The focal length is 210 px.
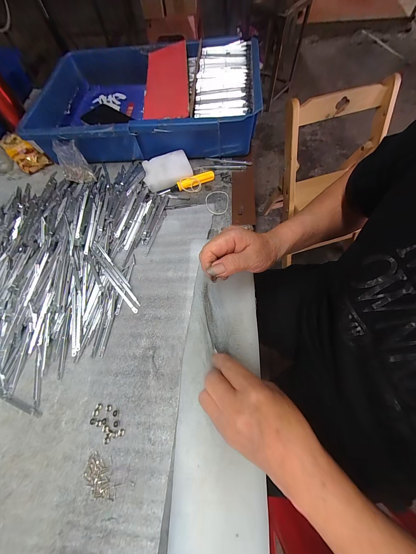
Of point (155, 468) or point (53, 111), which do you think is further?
point (53, 111)

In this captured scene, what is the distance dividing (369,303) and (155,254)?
0.274 metres

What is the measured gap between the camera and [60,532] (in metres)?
0.212

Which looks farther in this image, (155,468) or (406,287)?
(155,468)

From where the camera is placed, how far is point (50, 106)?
0.413 metres

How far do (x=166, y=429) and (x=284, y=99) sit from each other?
1.788 metres

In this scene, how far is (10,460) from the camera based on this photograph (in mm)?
239

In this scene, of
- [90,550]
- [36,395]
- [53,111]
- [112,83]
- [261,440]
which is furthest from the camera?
[112,83]

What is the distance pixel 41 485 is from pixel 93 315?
183mm

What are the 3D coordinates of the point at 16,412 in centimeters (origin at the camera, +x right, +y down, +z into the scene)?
(-23.1, 16.4, 25.9)

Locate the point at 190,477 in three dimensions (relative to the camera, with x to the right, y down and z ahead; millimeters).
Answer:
(-17, 204, 218)

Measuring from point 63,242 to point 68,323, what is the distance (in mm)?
123

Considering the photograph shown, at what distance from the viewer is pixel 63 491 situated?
0.738 ft

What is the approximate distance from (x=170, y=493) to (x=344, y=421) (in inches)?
7.78

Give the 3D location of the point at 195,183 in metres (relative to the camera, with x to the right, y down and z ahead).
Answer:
(-0.022, -0.167, 0.380)

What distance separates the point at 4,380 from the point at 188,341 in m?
0.236

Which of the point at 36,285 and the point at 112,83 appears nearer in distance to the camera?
the point at 36,285

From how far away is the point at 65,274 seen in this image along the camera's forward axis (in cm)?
30.7

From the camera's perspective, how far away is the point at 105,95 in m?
0.511

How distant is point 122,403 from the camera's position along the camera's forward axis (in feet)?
0.839

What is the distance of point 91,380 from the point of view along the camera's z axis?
0.883ft

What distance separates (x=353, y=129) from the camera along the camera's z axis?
44.21 inches

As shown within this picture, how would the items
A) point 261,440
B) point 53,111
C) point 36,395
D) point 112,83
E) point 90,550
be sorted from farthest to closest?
point 112,83 > point 53,111 > point 36,395 > point 90,550 > point 261,440
